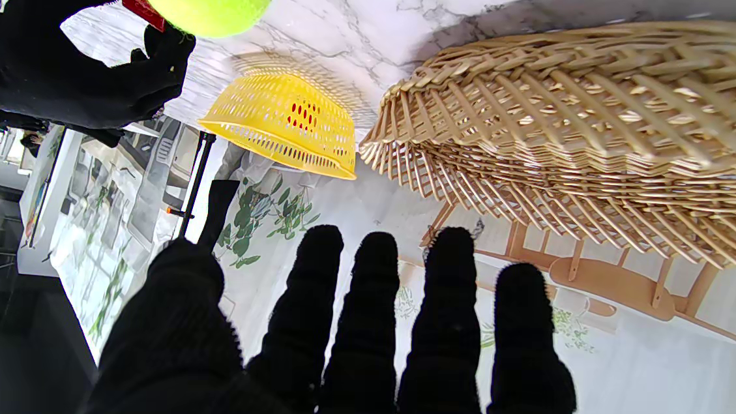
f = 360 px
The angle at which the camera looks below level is 7°.
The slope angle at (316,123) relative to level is 72°.
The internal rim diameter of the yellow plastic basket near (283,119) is 163 mm.
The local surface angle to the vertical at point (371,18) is 90°.
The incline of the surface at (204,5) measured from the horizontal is 26°.
